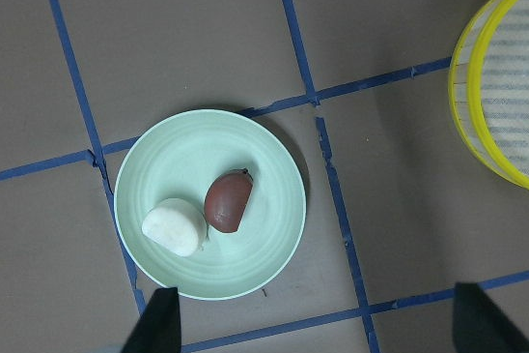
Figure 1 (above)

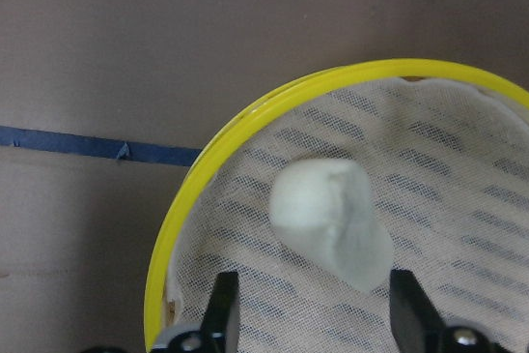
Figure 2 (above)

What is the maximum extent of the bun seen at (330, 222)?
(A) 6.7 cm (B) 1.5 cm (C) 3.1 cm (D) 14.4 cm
(A) 6.7 cm
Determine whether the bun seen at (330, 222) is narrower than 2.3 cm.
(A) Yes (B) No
(B) No
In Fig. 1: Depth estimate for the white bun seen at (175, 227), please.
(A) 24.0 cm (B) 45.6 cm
(B) 45.6 cm
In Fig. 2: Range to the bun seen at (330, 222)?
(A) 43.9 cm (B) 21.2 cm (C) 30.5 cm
(B) 21.2 cm
